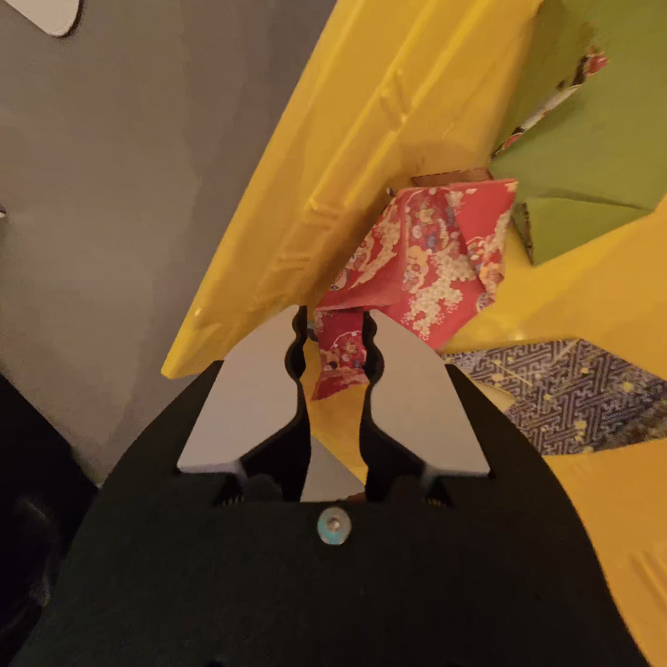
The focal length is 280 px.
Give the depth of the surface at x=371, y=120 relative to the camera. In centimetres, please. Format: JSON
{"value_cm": 9.4}
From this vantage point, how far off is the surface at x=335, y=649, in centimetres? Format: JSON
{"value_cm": 3.7}
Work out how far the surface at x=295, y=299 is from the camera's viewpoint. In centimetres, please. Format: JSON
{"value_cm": 15.6}
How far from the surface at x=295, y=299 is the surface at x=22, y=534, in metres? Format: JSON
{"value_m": 0.438}
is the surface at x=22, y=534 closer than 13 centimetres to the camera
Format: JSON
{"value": false}
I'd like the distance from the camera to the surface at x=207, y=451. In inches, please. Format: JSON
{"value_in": 2.6}
